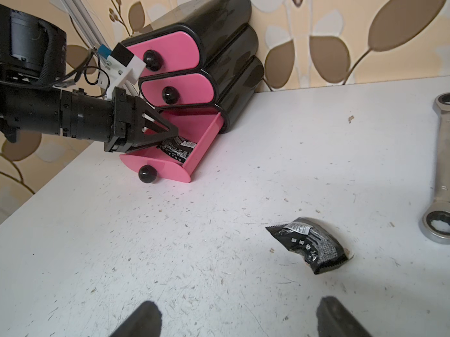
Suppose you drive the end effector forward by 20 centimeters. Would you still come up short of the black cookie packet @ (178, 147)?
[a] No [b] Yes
[b] Yes
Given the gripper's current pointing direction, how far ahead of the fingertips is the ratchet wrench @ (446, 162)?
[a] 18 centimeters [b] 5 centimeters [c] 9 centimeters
[a] 18 centimeters
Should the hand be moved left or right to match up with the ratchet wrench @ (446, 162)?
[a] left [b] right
[b] right
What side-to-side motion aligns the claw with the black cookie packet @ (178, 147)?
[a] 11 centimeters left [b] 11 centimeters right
[a] 11 centimeters left
